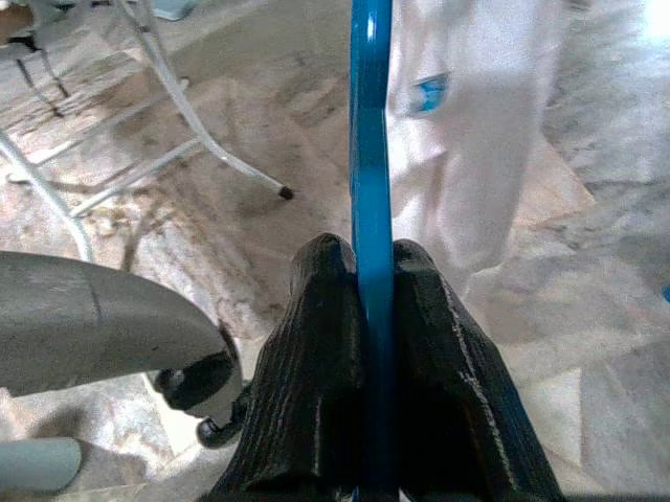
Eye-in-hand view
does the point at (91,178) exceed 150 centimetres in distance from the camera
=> Nope.
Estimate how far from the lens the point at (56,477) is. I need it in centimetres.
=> The camera is 77.3 centimetres from the point at (56,477).
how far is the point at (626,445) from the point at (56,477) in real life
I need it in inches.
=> Close to 39.4 inches.
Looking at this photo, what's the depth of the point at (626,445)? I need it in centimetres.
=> Around 71.0 centimetres.
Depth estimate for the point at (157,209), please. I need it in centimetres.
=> Estimated at 107.0 centimetres.
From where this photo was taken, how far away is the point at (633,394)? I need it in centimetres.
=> The camera is 74.7 centimetres from the point at (633,394).
